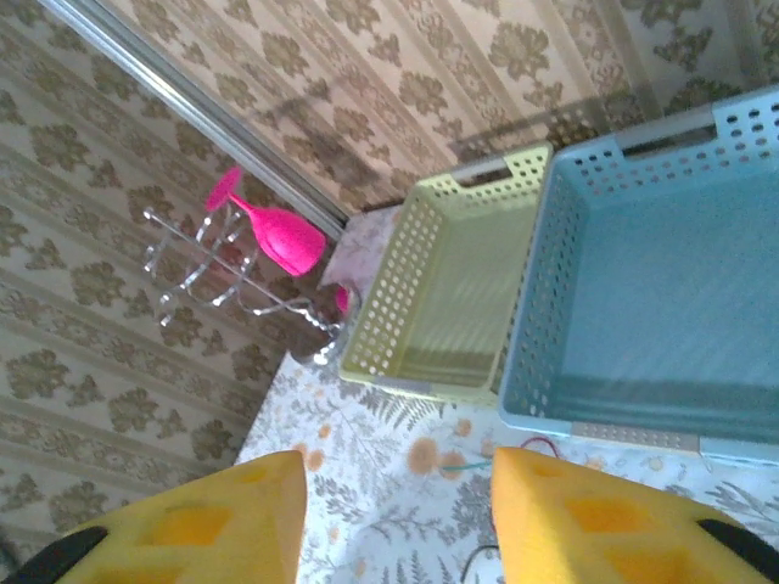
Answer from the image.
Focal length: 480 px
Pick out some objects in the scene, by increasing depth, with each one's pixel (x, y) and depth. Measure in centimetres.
blue plastic basket: [648, 312]; 42.7 cm
green plastic basket: [435, 319]; 60.3 cm
pink wine glass: [291, 241]; 71.0 cm

